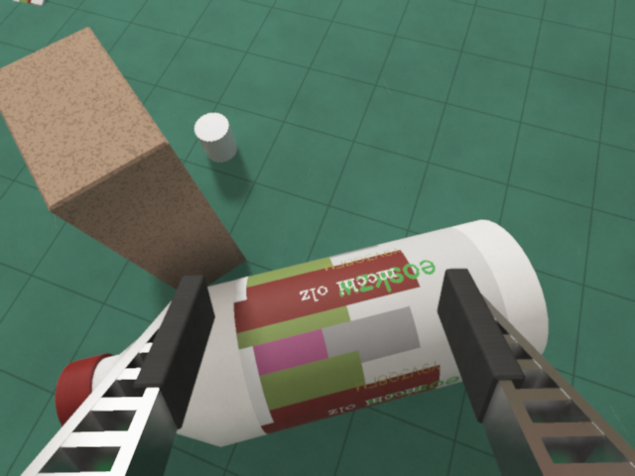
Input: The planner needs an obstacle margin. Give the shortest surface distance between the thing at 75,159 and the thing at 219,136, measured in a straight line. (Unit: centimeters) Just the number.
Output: 2.0
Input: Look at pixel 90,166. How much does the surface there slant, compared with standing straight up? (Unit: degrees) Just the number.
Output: 90
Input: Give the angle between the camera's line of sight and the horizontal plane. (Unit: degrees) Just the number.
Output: 69
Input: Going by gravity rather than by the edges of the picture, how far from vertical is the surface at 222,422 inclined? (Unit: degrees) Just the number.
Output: 43
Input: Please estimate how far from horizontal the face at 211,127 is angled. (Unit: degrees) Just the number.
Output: 0
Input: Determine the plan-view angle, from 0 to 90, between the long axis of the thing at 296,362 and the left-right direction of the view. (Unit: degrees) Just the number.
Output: 14
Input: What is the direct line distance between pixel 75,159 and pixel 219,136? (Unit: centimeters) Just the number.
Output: 11.6
